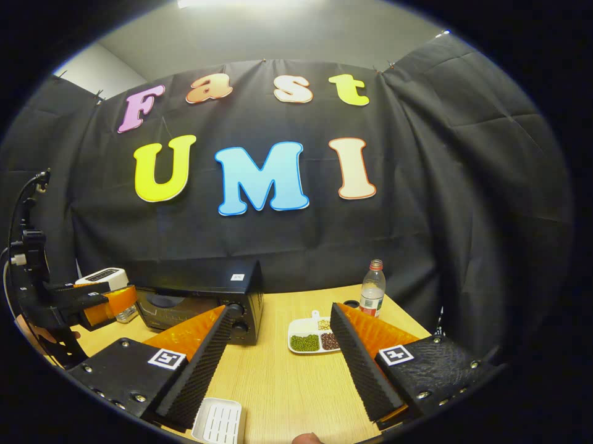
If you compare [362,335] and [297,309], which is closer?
[362,335]

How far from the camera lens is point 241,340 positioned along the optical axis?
381mm

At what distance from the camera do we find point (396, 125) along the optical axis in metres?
0.803

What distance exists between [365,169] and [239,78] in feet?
2.666

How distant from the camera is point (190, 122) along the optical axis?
690 millimetres

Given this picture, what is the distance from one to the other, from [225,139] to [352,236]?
0.669 m

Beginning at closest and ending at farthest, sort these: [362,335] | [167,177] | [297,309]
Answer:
[362,335] → [297,309] → [167,177]

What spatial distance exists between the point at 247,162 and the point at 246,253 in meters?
0.395

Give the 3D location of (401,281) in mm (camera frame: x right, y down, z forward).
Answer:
(463, 289, 748)

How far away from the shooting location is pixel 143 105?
2.116ft

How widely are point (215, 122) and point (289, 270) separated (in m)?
0.766

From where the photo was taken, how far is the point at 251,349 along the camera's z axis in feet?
1.207

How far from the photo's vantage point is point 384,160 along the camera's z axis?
2.539 ft

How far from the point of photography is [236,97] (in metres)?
0.719

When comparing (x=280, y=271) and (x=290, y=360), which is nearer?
(x=290, y=360)

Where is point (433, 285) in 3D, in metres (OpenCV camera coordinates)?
(0.648, 0.328, 0.722)

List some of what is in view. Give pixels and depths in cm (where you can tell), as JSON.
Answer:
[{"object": "bottle", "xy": [372, 290], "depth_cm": 40.6}, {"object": "electric oven", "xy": [207, 301], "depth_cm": 35.9}, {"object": "table", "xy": [281, 376], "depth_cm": 27.9}, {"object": "small white ridged tray", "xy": [218, 420]}, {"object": "toaster", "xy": [100, 277]}]

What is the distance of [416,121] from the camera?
761 millimetres
